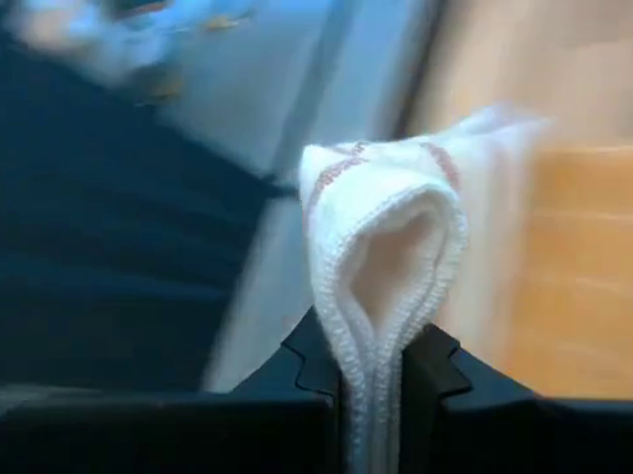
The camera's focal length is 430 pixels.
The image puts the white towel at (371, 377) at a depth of 7.1 cm.
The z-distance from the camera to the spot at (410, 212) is 7.9 cm.
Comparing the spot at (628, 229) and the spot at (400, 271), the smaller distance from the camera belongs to the spot at (400, 271).
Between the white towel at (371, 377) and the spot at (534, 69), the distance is 27.0 cm.
